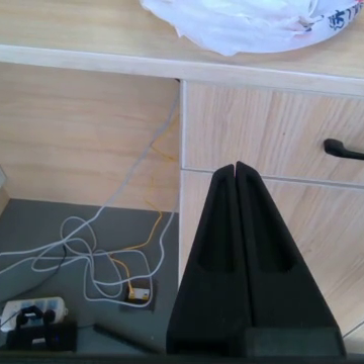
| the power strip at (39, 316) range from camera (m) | 1.020 |
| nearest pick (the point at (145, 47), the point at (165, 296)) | point at (145, 47) |
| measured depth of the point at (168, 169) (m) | 1.102 |
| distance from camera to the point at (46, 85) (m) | 0.916 |
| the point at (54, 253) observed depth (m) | 1.181 |
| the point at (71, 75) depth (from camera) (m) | 0.885 |
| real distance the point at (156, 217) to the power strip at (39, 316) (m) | 0.495 |
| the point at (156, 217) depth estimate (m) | 1.284 |
